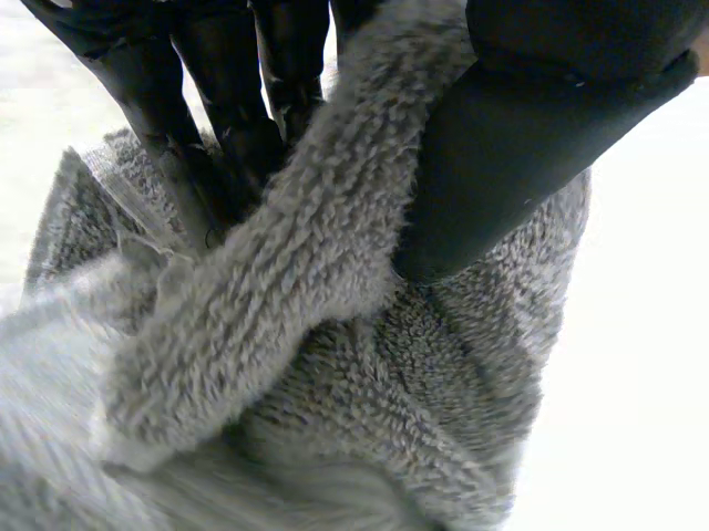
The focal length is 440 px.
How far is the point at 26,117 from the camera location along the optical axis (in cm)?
53.0
